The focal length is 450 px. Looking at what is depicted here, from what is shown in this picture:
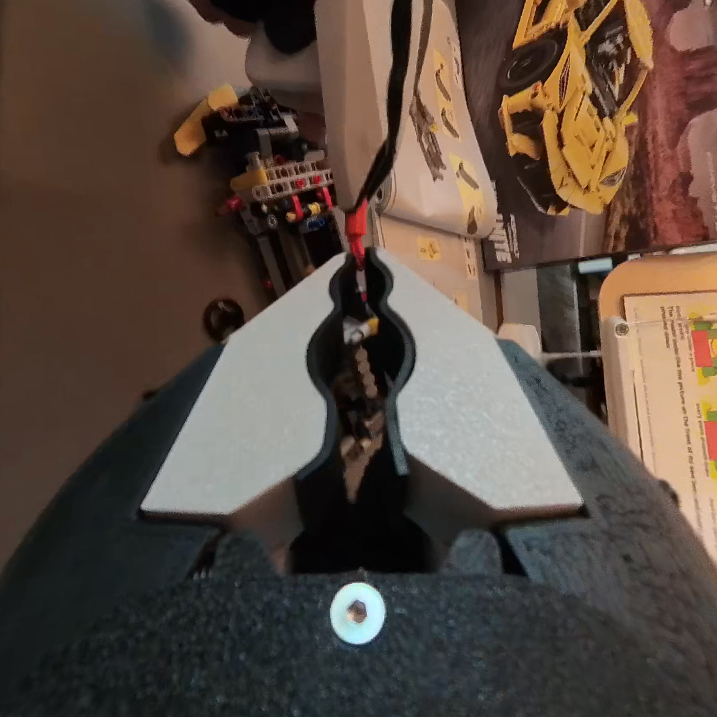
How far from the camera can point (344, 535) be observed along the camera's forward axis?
290 millimetres

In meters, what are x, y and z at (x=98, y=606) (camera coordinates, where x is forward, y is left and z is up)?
(0.058, 0.031, -0.029)

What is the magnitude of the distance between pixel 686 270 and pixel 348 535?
0.418 m

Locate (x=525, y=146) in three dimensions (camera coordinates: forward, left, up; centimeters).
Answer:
(46.8, -18.4, 23.5)

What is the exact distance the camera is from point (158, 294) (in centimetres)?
21.1

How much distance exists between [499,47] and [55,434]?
0.548 metres

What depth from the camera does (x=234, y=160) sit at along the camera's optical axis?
9.40 inches

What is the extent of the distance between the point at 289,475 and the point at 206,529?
1.3 centimetres

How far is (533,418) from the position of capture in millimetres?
79

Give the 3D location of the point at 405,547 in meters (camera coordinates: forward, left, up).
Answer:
(0.290, -0.029, -0.112)

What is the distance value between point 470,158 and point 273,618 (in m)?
0.490

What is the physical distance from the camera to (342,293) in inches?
4.57

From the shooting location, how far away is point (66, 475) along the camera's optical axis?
0.183 meters

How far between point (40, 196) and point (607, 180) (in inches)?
18.51

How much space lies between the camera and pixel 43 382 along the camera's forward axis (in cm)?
17.6

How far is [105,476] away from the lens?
7.2cm

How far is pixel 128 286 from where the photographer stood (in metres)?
0.200
